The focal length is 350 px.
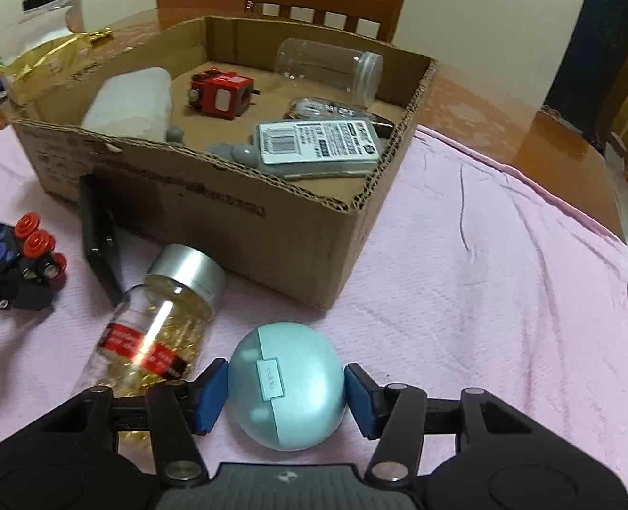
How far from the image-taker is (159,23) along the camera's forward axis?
1.689 ft

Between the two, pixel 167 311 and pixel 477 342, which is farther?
pixel 477 342

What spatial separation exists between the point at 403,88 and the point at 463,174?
0.338 ft

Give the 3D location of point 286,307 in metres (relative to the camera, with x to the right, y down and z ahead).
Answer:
(-0.015, 0.028, 0.186)

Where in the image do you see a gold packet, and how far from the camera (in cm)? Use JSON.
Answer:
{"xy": [49, 66], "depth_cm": 32.3}

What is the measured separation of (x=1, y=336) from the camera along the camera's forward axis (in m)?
0.149

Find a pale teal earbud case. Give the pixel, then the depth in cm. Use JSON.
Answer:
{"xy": [287, 386], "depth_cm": 12.2}

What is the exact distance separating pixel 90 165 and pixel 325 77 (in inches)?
8.68

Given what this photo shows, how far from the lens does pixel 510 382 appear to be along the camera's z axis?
0.169 metres

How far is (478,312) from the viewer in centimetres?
19.7

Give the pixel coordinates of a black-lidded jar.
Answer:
[51,12]

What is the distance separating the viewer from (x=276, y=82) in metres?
0.326

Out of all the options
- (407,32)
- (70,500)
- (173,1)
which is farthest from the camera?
(407,32)

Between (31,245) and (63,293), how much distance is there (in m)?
0.041

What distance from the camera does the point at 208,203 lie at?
0.151 metres

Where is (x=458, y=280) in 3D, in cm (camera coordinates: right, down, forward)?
(9.2, 1.5, 21.0)

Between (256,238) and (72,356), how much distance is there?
122 millimetres

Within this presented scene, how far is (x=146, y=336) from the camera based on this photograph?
0.125 m

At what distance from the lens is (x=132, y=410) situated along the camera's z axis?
81mm

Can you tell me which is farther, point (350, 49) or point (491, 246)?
point (350, 49)
